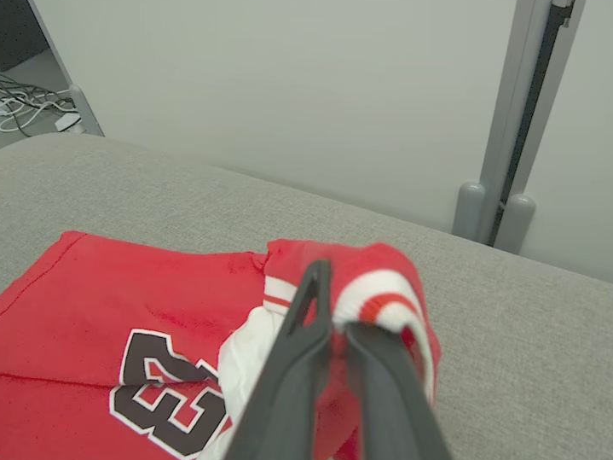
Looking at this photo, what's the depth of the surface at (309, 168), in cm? 78.8 centimetres
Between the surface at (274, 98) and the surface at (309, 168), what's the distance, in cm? 13.8 centimetres
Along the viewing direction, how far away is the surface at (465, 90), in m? 0.533 metres
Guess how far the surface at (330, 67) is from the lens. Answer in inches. 24.8 inches
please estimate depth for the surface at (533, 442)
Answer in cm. 21.9 centimetres
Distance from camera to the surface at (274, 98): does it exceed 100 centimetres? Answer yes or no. no
